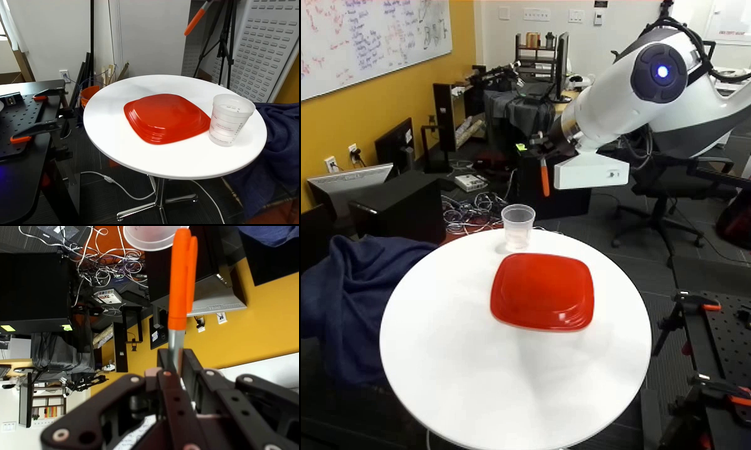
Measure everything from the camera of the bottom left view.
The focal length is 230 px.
The surface at x=146, y=407 to the pen located at x=178, y=300, how far?
Answer:
Around 0.07 m
The surface at x=110, y=310 to the surface at x=38, y=381, how far?
Answer:
Around 1.08 m
The surface at x=70, y=294 to the surface at x=254, y=364, how far?
Answer:
Around 1.34 m
The surface at x=234, y=279 to the surface at x=145, y=326, how far?
Answer:
Around 1.15 m
Measured from the camera, is the surface at x=110, y=310 farther than the pen located at x=178, y=300? Return a boolean.
Answer:
True
